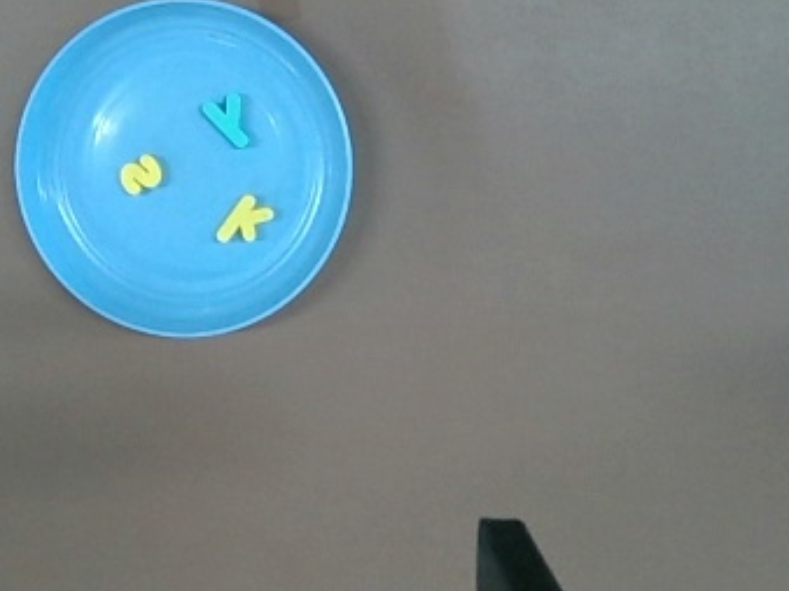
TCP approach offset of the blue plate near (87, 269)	383 millimeters
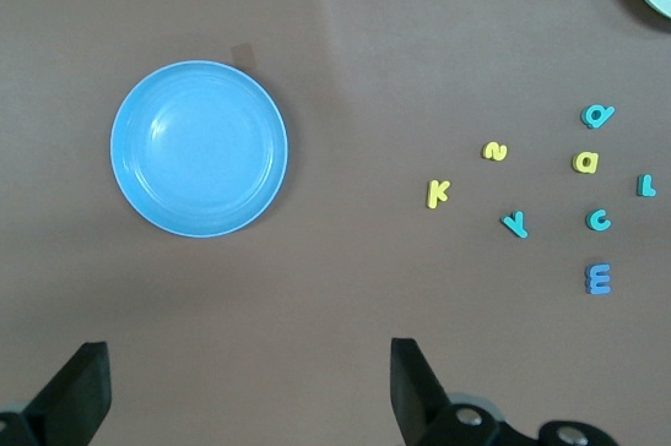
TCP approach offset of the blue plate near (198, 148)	392 millimeters
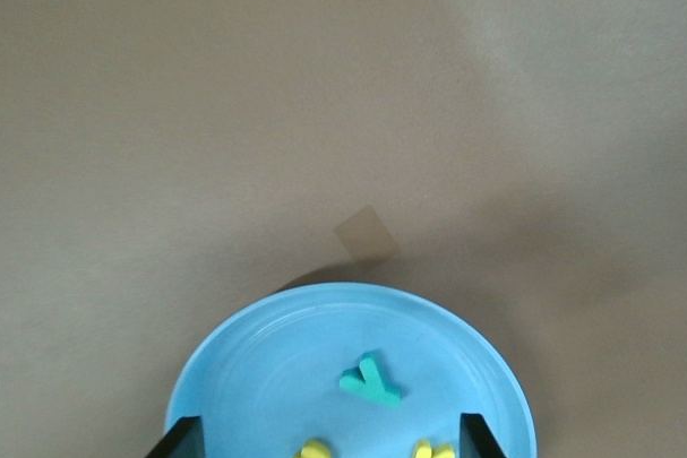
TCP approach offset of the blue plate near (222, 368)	74 millimeters
